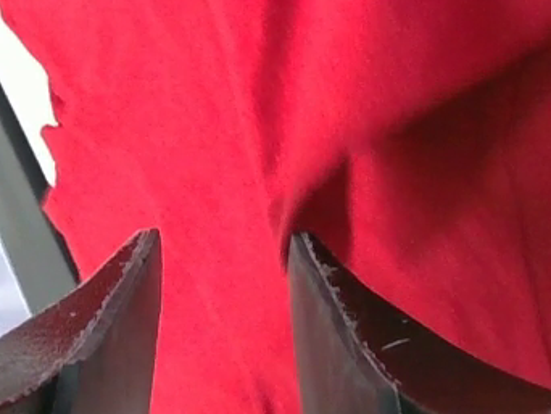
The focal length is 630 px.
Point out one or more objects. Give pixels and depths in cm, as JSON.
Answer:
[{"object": "red cloth", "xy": [377, 41], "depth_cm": 14.2}]

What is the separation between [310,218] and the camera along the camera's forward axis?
0.556 ft

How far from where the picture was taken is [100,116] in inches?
11.90

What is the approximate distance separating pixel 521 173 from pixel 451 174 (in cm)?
1.6

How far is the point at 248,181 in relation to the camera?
8.95 inches

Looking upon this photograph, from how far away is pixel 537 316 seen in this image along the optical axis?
151mm

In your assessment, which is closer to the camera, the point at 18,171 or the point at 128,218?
the point at 128,218

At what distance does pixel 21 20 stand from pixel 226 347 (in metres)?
0.230

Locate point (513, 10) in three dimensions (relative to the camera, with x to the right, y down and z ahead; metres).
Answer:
(0.047, -0.039, 0.131)

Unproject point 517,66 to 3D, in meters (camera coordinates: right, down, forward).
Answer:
(0.051, -0.029, 0.139)

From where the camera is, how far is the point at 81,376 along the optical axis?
0.234 feet

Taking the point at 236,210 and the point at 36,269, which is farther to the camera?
the point at 36,269

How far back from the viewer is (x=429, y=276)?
0.549ft

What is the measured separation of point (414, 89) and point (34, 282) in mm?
385

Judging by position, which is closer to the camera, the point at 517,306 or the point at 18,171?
the point at 517,306

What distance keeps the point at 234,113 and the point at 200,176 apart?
0.035 metres

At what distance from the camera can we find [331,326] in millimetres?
100

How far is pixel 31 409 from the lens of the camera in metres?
0.059
